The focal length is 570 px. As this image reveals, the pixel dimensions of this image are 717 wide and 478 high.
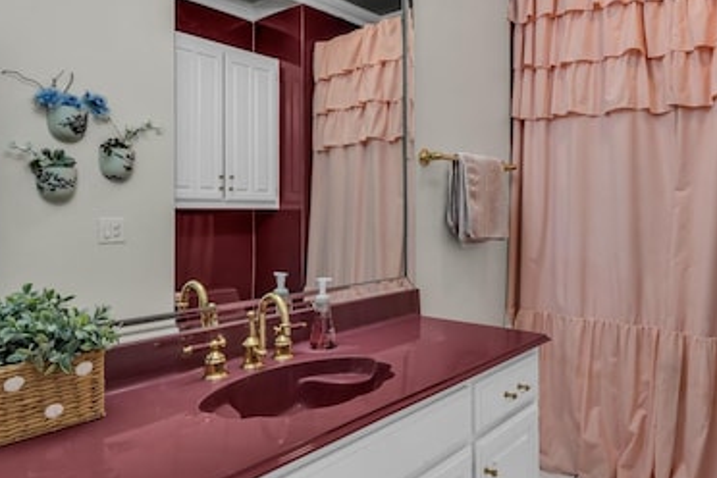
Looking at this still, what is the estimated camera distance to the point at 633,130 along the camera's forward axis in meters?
2.08

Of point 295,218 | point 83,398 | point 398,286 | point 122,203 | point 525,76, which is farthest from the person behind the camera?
point 525,76

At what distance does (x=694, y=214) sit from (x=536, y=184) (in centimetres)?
64

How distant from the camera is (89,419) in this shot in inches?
41.3

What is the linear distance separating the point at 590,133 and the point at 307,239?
128 centimetres

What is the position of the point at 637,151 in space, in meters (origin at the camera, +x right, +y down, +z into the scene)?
(1.08, -0.34, 2.08)

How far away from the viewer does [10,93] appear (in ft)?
3.59

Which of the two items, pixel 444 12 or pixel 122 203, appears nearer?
pixel 122 203

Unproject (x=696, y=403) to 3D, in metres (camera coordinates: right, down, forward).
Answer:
(1.22, 0.59, 1.94)

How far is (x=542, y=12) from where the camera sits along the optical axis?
226cm

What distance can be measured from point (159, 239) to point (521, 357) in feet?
3.14

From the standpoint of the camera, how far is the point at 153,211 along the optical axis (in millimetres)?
1290

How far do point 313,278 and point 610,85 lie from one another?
1.39m

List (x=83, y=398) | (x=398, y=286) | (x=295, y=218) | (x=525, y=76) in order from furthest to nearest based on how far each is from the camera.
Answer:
(x=525, y=76)
(x=398, y=286)
(x=295, y=218)
(x=83, y=398)

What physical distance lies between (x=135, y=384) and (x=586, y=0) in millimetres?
2057

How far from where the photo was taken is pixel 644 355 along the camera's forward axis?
207 centimetres

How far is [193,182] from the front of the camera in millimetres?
1353

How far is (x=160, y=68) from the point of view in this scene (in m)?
1.28

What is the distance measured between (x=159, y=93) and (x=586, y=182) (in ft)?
5.41

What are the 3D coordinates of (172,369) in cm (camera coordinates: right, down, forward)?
(-40, 28, 133)

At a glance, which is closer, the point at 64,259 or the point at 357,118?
the point at 64,259

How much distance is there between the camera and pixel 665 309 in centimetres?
200

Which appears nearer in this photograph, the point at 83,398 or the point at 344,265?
the point at 83,398
